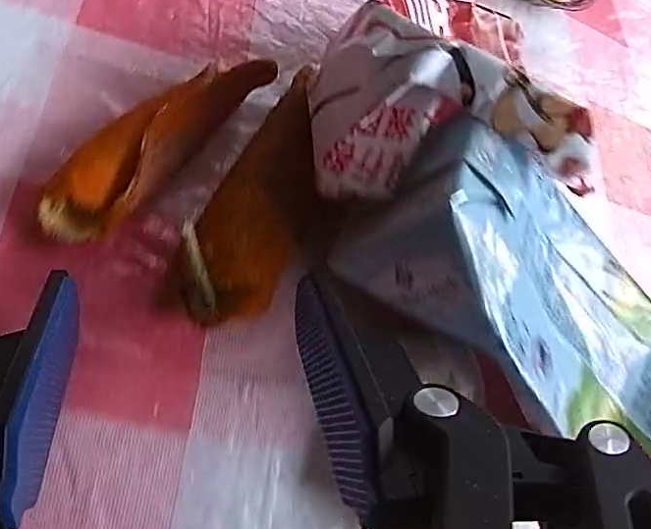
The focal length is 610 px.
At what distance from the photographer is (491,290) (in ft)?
0.425

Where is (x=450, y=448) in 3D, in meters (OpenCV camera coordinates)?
(0.017, 0.025, 0.078)

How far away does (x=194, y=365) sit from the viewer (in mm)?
148

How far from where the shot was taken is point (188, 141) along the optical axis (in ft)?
0.494

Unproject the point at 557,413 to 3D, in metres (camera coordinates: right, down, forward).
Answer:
(0.061, 0.040, 0.146)

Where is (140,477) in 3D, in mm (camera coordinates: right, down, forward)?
(-41, 52, 134)

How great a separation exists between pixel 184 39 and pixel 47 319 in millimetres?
113

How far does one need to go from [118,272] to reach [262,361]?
44mm

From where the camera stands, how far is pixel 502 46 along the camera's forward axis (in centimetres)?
21.1

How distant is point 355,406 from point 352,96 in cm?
7.2

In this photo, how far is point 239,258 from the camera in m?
0.144

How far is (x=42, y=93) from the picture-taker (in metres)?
0.149

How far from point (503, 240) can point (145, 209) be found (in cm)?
9.0

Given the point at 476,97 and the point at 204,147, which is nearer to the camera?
the point at 476,97

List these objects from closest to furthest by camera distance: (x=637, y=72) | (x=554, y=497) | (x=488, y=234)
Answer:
(x=554, y=497), (x=488, y=234), (x=637, y=72)

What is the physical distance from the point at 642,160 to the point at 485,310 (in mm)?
204

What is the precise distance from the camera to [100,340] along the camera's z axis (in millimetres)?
139

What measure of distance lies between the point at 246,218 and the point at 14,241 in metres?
0.058

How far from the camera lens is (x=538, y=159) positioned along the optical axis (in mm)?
140

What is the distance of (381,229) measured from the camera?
0.135 meters

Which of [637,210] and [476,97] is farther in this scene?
[637,210]

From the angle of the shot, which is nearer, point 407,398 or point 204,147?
point 407,398

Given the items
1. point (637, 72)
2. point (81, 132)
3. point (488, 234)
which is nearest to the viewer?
point (488, 234)
